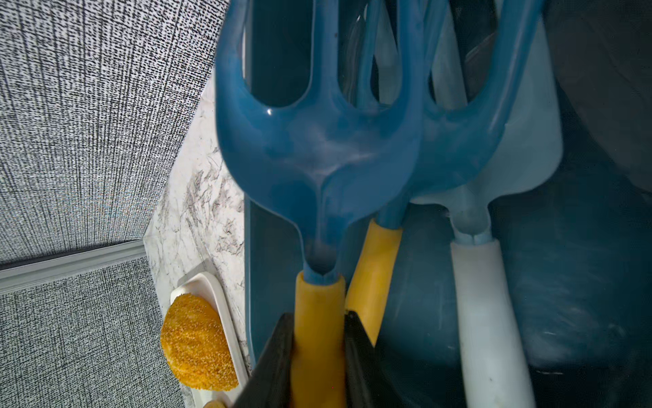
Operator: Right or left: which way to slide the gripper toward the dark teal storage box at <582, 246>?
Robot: I'm going with right.
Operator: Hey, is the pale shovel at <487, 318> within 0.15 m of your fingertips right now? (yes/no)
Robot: yes
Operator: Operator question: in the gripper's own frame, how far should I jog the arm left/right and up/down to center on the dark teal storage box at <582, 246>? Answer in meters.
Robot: Move the gripper 0.097 m to the right and 0.035 m up.
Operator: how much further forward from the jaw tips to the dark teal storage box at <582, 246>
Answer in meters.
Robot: 0.006 m in the pointing direction.
